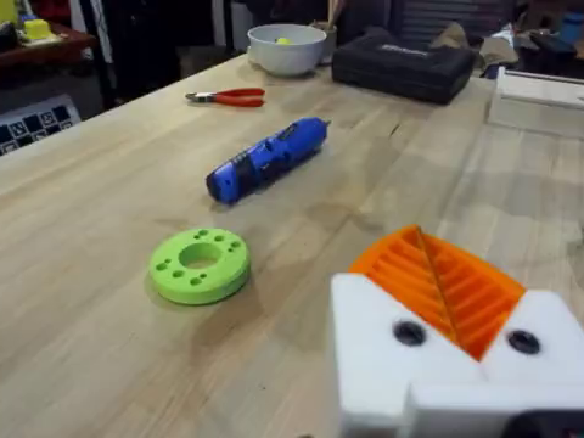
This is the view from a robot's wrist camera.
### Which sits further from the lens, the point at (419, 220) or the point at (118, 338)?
Looks like the point at (419, 220).

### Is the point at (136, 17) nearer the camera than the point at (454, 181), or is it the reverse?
It looks like the point at (454, 181) is nearer.

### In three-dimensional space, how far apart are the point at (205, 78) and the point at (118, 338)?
626 mm

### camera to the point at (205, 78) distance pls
Close to 863 mm.

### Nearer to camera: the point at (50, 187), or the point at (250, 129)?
The point at (50, 187) is the nearer one.

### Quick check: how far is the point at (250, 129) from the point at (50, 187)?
They're about 281 mm apart.

